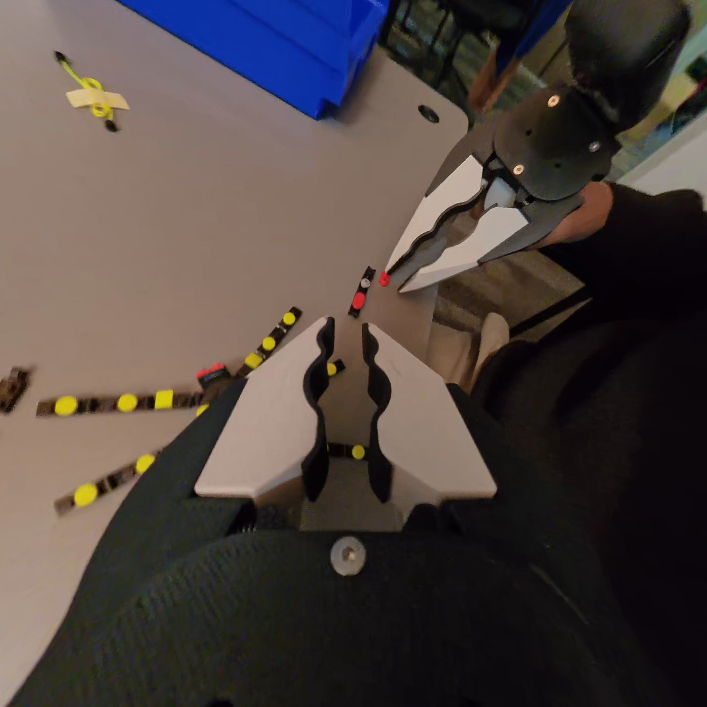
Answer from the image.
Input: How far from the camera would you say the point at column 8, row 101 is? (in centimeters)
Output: 19.7 cm
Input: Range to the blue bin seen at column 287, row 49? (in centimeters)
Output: 26.4 cm
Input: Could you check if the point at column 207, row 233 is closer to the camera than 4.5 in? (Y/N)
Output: N
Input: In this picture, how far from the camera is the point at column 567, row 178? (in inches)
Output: 7.6 in
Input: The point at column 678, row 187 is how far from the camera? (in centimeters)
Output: 210.1 cm
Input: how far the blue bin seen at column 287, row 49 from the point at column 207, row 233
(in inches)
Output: 7.7 in
